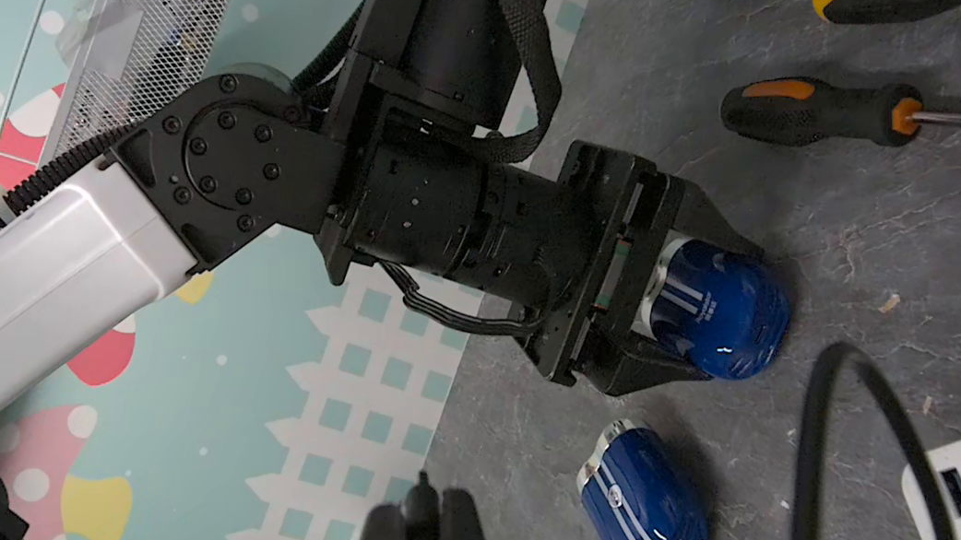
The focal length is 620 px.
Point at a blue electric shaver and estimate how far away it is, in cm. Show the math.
Position in the image: (724, 308)
Endpoints: (694, 366), (737, 255)
Span in the image = √((737 - 694)² + (366 - 255)²) = 119 px
Actual span ≈ 5.3 cm
Distance from the camera = focal length · actual span / span in the image = 620 · 5.3 / 119 = 27.6 cm
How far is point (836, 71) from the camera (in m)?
0.316
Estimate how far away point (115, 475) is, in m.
0.641
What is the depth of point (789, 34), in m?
0.354
